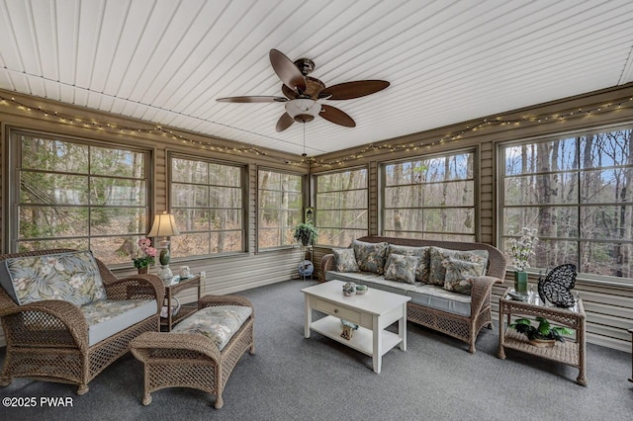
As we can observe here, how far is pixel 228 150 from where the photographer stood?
16.0 feet

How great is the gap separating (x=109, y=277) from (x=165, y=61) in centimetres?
238

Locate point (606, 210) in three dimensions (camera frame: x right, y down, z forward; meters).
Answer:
(3.31, 0.01, 3.03)

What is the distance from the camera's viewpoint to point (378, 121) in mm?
3859

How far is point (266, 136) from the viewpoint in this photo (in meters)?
4.63

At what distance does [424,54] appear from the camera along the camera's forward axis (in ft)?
7.43

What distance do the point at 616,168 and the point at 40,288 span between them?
603cm

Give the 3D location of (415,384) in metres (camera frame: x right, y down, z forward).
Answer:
(0.84, 1.47, 2.24)

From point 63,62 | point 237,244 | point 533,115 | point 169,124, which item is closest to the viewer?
point 63,62

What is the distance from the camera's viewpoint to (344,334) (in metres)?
2.77

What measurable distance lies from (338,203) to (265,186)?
159 cm

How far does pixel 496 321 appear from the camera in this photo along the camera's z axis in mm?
3488

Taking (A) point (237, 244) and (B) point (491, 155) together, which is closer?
(B) point (491, 155)

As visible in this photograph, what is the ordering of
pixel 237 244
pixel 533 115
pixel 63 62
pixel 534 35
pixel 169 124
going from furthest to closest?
pixel 237 244 → pixel 169 124 → pixel 533 115 → pixel 63 62 → pixel 534 35

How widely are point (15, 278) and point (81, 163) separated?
181 cm

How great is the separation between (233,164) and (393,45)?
144 inches

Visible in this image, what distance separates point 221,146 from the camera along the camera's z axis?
4746 millimetres

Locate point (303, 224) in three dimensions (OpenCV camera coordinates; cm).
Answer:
(-28, 30, 550)

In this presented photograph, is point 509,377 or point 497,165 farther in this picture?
point 497,165

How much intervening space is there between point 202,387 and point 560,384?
9.55 feet

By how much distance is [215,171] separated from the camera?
15.8 ft

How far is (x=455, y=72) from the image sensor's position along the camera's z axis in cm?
256

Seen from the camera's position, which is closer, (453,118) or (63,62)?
(63,62)
